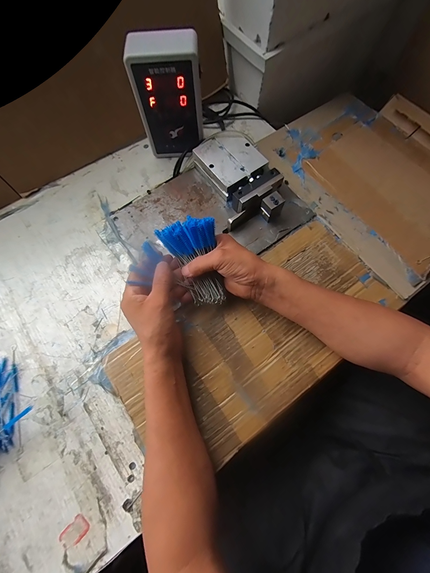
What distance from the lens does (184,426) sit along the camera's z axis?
0.305 m

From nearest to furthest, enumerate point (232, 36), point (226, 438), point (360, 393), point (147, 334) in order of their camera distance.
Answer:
point (147, 334)
point (226, 438)
point (360, 393)
point (232, 36)

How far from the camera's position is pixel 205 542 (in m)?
0.263

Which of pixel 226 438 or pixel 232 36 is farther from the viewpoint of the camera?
pixel 232 36

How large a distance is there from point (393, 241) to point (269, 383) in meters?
0.369

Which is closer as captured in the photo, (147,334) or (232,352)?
(147,334)

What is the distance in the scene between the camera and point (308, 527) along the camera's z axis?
0.361 m

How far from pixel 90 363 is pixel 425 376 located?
0.468 meters

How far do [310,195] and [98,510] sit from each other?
599 millimetres

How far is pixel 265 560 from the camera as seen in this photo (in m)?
0.343

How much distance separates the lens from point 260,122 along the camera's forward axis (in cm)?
53.9

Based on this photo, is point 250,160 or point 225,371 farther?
point 250,160

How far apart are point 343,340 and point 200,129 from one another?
0.440 m

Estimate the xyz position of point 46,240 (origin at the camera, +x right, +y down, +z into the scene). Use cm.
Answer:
(-32.1, -8.6, 45.0)

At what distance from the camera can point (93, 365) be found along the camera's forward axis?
377 mm

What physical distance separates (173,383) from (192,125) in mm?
443

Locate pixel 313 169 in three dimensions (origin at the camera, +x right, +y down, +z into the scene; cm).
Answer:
(19.7, -23.6, 48.5)

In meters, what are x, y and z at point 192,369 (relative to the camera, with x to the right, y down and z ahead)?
(-0.036, 0.128, 0.371)

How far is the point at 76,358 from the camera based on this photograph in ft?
1.248

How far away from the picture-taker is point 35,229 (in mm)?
460

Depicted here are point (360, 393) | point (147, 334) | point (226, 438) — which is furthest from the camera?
point (360, 393)

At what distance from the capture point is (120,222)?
1.467 ft

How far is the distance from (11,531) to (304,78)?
1115 millimetres
